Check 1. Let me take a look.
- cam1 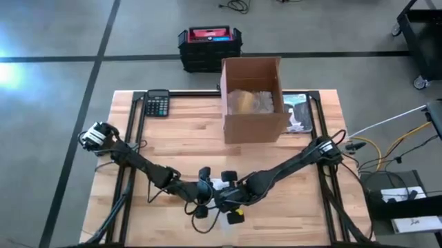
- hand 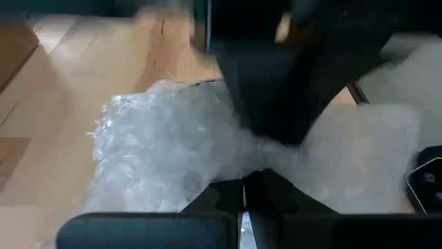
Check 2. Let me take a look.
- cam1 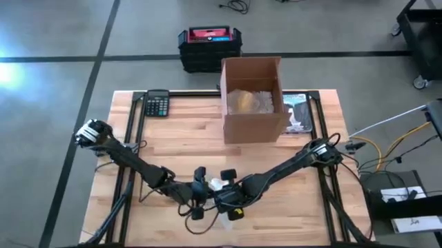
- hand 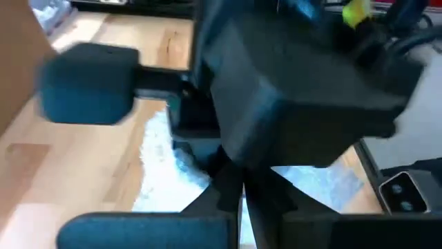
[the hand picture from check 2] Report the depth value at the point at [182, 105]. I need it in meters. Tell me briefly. About 0.140 m.
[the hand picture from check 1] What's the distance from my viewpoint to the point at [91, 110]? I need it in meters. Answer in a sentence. The camera is 0.257 m from the point at [91, 110].
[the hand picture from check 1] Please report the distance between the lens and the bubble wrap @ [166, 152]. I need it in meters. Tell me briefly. 0.098 m or so.
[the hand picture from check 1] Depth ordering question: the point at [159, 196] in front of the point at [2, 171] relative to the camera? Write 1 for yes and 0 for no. 1
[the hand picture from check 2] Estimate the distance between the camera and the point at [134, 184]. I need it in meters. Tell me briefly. Roughly 0.244 m.
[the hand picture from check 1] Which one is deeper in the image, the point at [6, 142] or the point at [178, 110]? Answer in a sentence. The point at [6, 142], it's more distant.
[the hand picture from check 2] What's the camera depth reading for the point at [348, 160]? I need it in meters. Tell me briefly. Maybe 0.290 m.
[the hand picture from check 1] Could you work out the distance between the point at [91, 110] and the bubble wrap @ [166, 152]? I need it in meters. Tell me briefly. Approximately 0.206 m.
